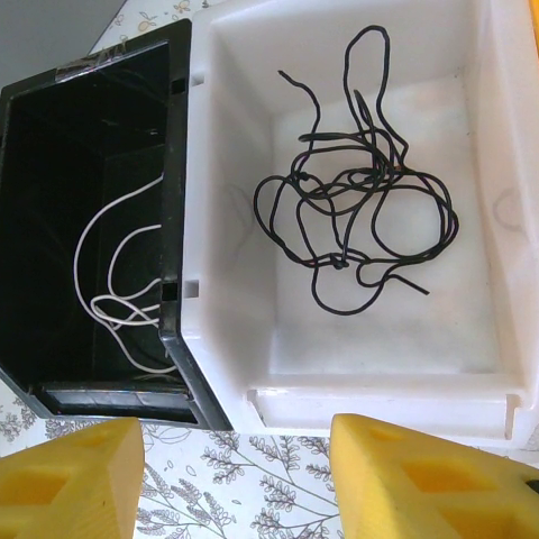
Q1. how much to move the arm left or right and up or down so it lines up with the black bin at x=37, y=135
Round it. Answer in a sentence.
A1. Pointing the fingers straight at the black bin at x=37, y=135 calls for a shift of 11 cm to the left and 4 cm up.

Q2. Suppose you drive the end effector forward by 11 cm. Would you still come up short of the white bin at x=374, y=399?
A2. no

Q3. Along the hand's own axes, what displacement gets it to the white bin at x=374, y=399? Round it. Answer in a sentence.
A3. Go 5 cm to the right, 4 cm down and 6 cm forward.

